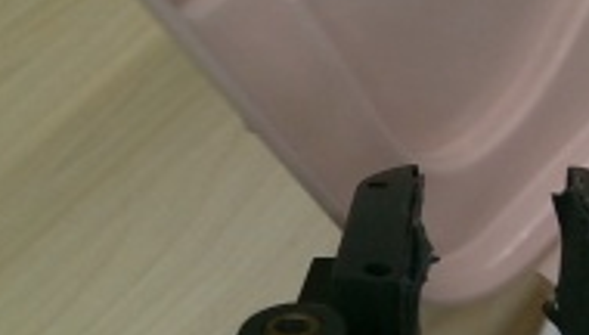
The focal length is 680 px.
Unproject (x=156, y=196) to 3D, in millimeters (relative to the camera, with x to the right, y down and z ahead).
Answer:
(-60, 14, 323)

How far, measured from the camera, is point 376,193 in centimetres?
10.1

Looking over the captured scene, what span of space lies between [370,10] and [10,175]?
0.251 metres

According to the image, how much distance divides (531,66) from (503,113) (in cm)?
1.3

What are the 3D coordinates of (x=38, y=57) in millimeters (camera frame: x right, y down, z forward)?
(-123, -54, 369)

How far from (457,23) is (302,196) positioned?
16.4 centimetres

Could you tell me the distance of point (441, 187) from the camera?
0.507ft

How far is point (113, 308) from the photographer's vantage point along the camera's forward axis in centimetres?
30.9

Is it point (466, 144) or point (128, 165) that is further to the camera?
point (128, 165)

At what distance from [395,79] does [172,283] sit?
0.185 meters

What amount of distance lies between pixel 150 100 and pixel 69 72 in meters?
0.047

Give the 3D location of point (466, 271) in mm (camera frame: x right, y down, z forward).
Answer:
(41, 25, 156)

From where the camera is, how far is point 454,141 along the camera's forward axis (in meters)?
0.158

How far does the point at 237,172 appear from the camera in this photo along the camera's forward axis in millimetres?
317

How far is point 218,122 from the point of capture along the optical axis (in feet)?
1.081

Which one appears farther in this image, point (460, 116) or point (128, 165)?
point (128, 165)

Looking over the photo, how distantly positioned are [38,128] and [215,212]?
3.99 inches

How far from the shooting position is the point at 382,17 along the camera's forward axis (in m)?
0.147

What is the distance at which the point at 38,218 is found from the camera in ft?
1.097

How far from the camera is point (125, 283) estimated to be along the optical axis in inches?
12.27

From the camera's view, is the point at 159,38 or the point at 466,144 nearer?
the point at 466,144
